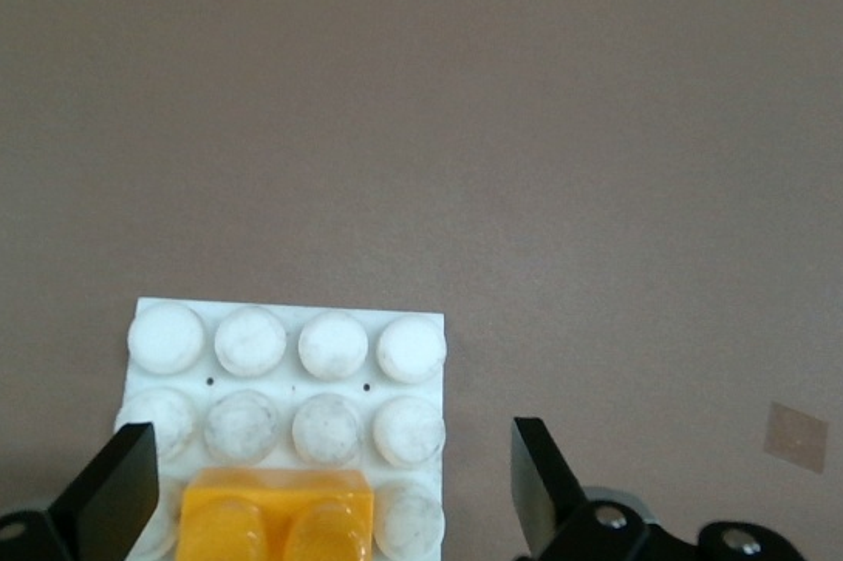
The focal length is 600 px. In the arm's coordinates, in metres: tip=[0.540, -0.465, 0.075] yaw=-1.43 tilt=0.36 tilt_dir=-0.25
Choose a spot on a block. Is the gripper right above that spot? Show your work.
Block: at (276, 523)
Going straight down, the gripper lands at: (324, 412)
Gap right in the image ≈ -0.017 m
Gap up in the image ≈ -0.031 m
Image right, in the arm's axes = (cos(yaw), sin(yaw)) = (cos(-1.43), sin(-1.43)) = (0.140, -0.990)
Image up, in the arm's axes = (-sin(yaw), cos(yaw)) = (0.990, 0.140)
Move = gap right × image right + gap up × image up = -0.017 × (0.140, -0.990) + (-0.031) × (0.990, 0.140) = (-0.033, 0.012) m
Goal = tip + move = (0.540, -0.465) + (-0.033, 0.012) = (0.507, -0.453) m
Length of the move = √((-0.033)² + 0.012²) = 0.035 m
Lined up (within 0.02 m)? 0.035 ≥ 0.02, so no
